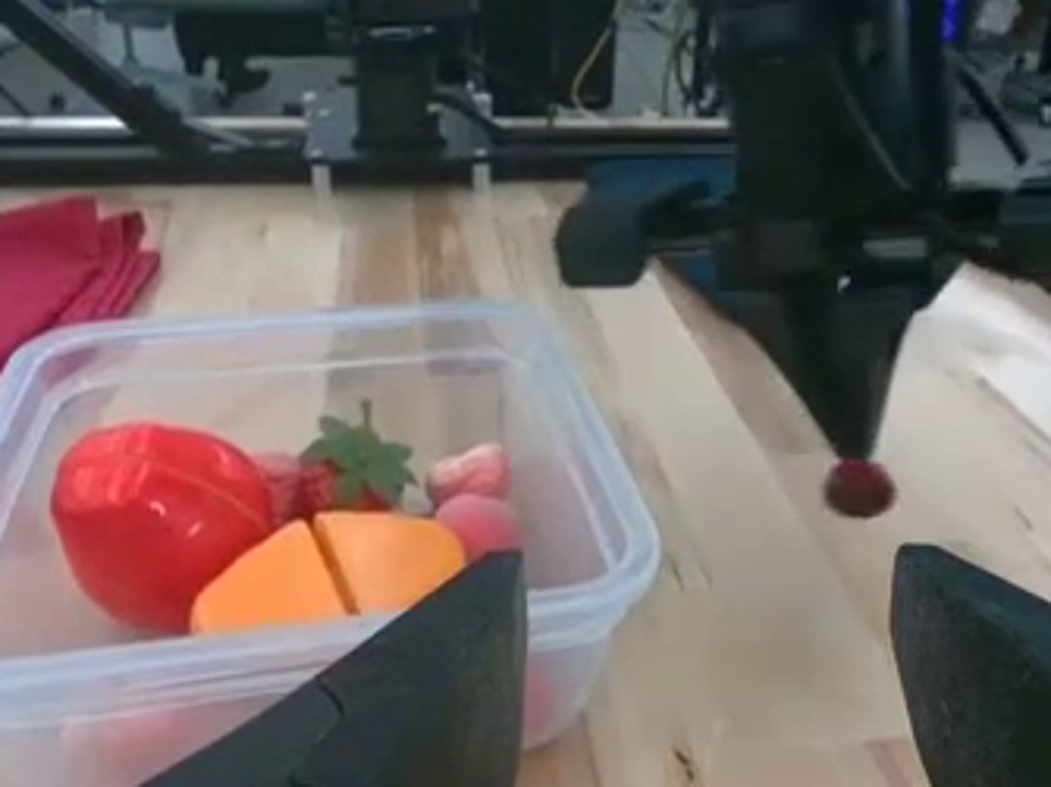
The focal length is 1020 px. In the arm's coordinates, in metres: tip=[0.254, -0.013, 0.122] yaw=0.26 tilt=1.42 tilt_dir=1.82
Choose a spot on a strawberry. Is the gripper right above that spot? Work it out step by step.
Strawberry: pixel (362, 456)
Going straight down, the gripper lands: below the picture
Offset right in the picture ≈ -0.082 m
Offset up in the picture ≈ 0.191 m
Picture right, in the arm's axes = (cos(yaw), sin(yaw)) = (cos(0.26), sin(0.26)) = (0.966, 0.257)
Picture up, in the arm's axes = (-sin(yaw), cos(yaw)) = (-0.257, 0.966)
Move = offset right × picture right + offset up × picture up = -0.082 × (0.966, 0.257) + 0.191 × (-0.257, 0.966) = (-0.128, 0.163) m
New position = tip + move = (0.254, -0.013) + (-0.128, 0.163) = (0.126, 0.150) m
Length of the move = √((-0.128)² + 0.163²) = 0.207 m
Lined up (within 0.02 m)? 0.207 ≥ 0.02, so no
